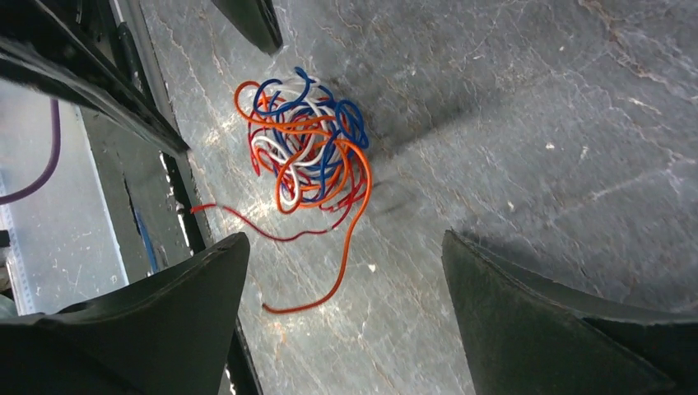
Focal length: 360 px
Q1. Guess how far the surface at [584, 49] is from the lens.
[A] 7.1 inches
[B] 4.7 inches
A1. B

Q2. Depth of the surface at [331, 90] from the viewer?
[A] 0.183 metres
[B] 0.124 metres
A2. A

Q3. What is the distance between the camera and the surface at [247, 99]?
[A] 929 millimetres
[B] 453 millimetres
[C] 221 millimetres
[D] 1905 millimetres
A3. C

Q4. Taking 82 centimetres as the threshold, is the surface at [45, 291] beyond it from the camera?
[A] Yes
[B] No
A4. B

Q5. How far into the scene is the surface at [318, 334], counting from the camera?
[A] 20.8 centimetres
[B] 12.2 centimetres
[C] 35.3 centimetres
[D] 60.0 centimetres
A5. A

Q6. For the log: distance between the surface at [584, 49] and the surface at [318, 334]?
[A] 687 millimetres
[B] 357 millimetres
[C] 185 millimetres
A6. C

